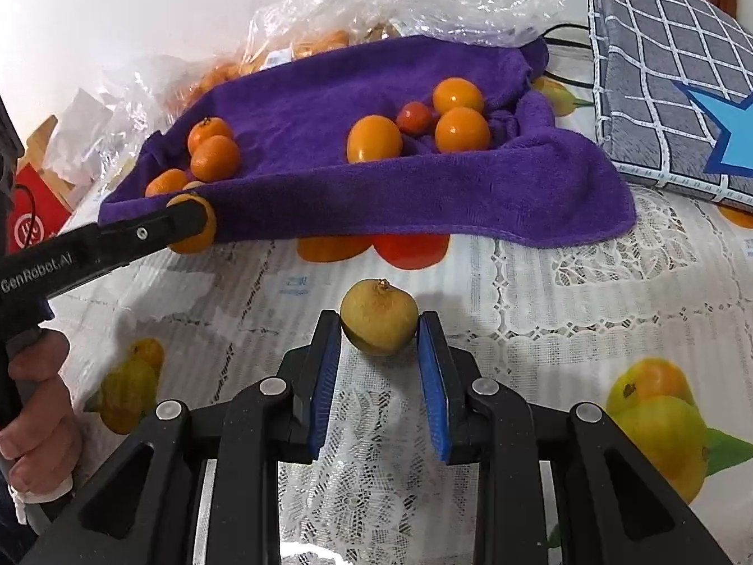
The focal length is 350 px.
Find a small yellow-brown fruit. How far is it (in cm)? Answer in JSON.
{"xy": [379, 314], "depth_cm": 11.1}
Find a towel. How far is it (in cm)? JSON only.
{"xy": [428, 194], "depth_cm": 15.5}
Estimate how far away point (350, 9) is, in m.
0.37
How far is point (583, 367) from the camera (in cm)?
10.4
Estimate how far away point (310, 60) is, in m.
0.32
